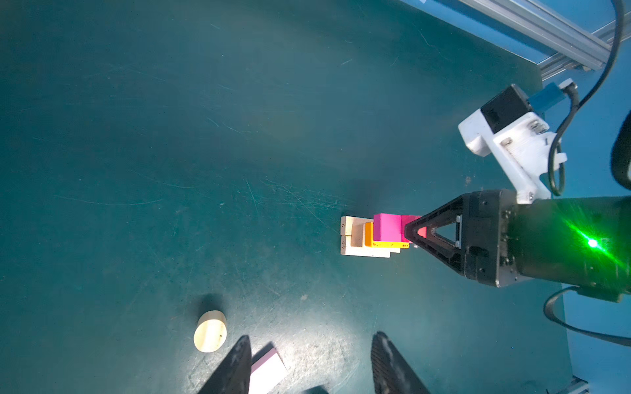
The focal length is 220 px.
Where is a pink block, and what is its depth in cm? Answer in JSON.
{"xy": [386, 233], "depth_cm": 25.1}
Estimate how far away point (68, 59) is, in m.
0.216
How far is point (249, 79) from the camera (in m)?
0.279
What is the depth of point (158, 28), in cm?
24.6
